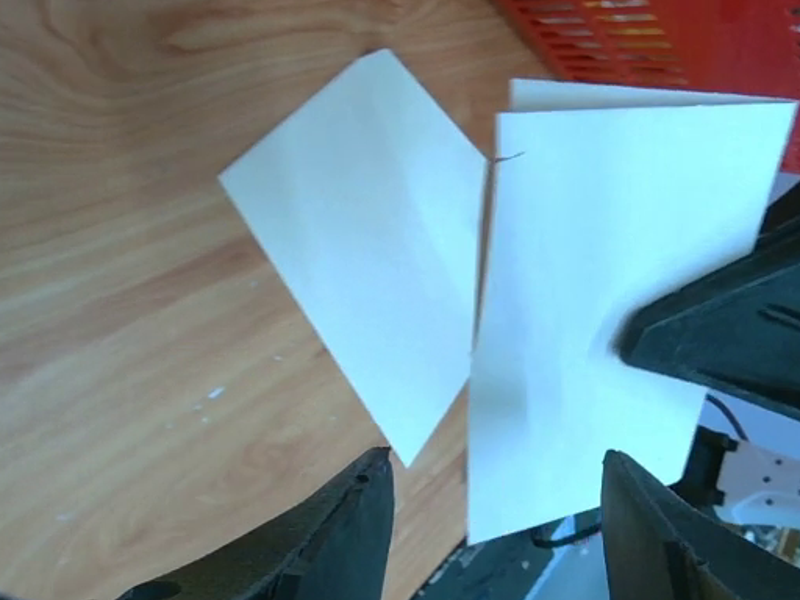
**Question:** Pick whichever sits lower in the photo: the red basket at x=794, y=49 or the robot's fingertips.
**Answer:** The robot's fingertips are lower in the photo.

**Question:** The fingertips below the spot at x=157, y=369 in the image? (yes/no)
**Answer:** Yes.

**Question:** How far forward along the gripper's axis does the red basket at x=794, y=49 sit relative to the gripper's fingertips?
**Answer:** Looks like 31.2 cm.

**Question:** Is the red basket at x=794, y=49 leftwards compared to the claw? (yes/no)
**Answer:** no

